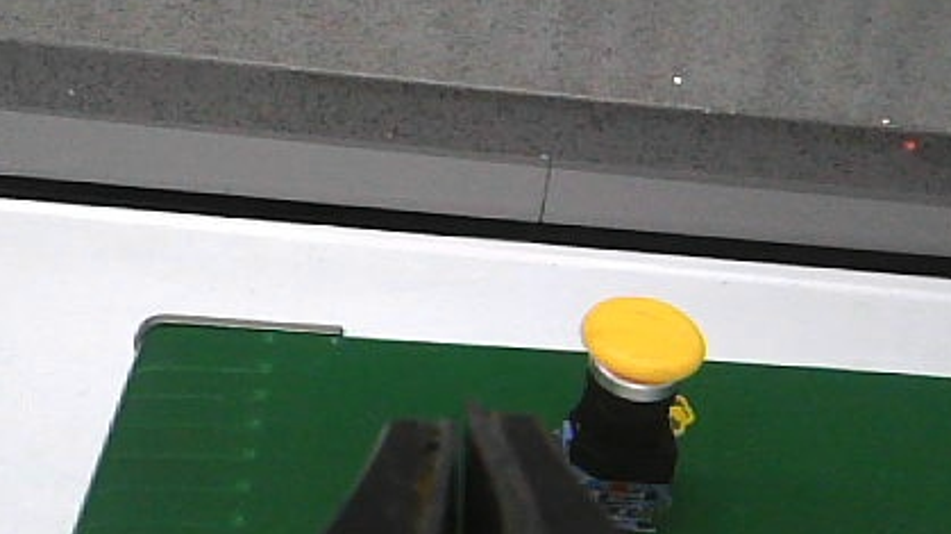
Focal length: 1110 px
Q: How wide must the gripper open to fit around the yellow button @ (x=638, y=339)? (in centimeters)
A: 3.7
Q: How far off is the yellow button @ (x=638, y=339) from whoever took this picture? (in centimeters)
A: 33.2
